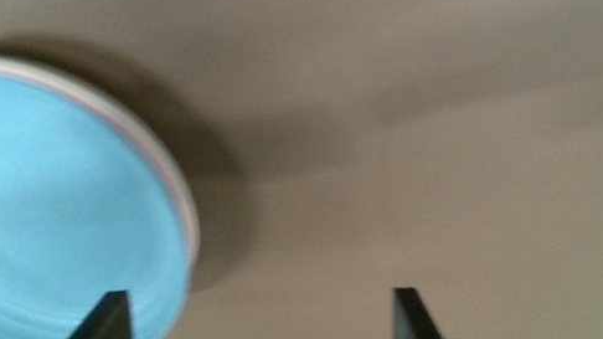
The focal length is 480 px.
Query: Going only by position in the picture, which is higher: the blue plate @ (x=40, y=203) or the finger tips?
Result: the blue plate @ (x=40, y=203)
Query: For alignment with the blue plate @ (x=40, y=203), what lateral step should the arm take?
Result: left: 0.137 m
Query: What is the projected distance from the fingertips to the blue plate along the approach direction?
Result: 0.116 m
